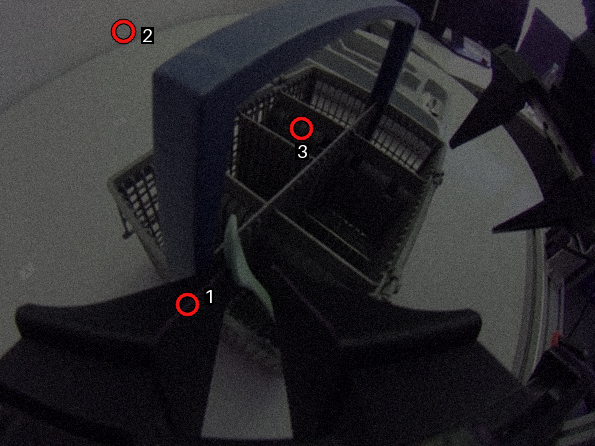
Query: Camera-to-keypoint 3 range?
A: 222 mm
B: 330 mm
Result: A
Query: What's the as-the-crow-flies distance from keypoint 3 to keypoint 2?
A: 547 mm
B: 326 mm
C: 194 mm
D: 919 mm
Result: A
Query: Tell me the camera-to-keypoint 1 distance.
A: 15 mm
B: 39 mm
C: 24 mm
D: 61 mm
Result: D
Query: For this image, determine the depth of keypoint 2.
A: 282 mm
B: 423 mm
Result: B
